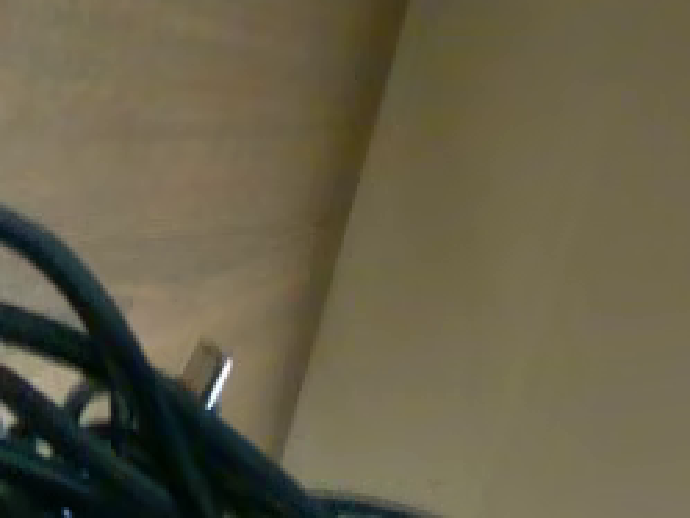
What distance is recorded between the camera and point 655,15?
28.37 inches

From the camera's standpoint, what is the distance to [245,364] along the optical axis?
0.632 meters

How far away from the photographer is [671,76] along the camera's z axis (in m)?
0.723

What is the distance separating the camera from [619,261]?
0.748 meters

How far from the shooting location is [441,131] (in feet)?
2.517

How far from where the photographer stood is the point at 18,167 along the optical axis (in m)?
0.315

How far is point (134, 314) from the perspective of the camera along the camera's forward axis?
1.444 ft

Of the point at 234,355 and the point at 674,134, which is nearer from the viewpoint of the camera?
the point at 234,355

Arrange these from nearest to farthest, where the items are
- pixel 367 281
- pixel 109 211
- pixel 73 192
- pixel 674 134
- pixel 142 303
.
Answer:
pixel 73 192, pixel 109 211, pixel 142 303, pixel 674 134, pixel 367 281

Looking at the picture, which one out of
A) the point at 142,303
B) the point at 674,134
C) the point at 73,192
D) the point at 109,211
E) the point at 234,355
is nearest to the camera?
the point at 73,192

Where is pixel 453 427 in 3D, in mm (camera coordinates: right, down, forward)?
(93, 149, 804)

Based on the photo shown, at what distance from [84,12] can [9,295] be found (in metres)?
0.109

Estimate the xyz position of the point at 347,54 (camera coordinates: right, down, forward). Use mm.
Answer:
(1, -144, 638)

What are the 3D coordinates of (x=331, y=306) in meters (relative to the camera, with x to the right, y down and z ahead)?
(-0.014, 0.042, 0.808)

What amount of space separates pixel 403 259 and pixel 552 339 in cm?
14.2

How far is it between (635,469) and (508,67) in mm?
348

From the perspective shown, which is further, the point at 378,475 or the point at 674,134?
the point at 378,475

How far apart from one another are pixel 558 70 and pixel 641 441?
1.020ft

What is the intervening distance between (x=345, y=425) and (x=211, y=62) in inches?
18.29

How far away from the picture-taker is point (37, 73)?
310 mm

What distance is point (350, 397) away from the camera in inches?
32.29

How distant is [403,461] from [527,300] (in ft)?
0.608
